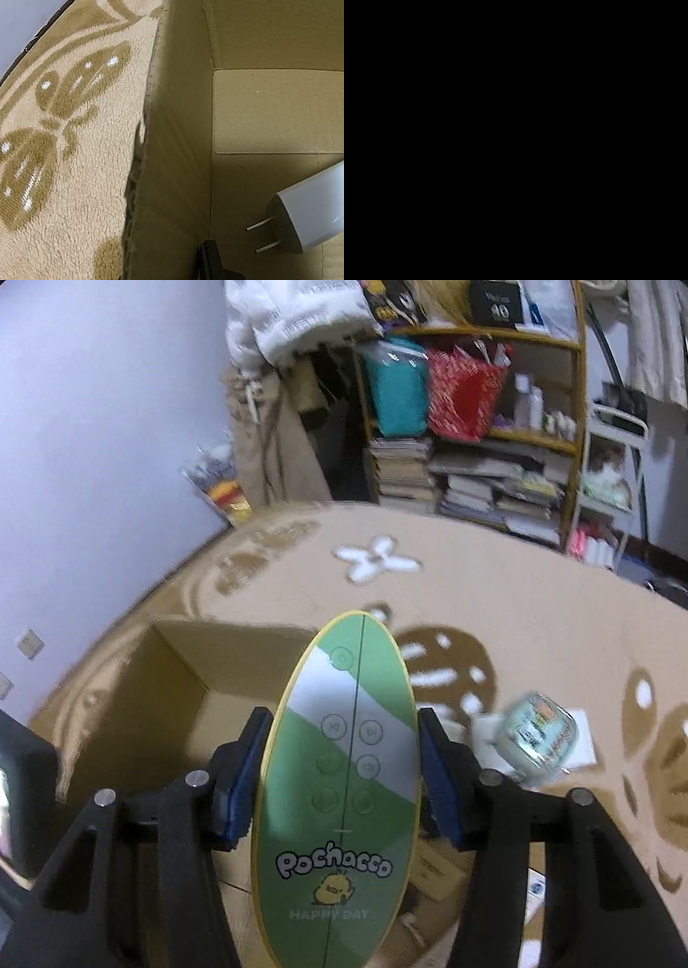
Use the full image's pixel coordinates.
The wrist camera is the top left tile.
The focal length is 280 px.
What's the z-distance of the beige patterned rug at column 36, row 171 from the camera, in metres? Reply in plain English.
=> The beige patterned rug at column 36, row 171 is at a depth of 0.222 metres.
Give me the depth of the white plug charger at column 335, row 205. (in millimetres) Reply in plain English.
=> From where the picture was taken, the white plug charger at column 335, row 205 is about 103 millimetres away.
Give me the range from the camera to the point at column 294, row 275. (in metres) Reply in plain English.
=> From the lens, the point at column 294, row 275 is about 0.131 metres away.
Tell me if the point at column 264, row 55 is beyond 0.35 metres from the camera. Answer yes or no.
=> no
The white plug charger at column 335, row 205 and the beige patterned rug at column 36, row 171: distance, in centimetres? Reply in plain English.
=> The real-world distance between the white plug charger at column 335, row 205 and the beige patterned rug at column 36, row 171 is approximately 21.9 centimetres.
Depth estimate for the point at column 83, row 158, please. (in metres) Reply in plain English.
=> From where the picture was taken, the point at column 83, row 158 is about 0.209 metres away.
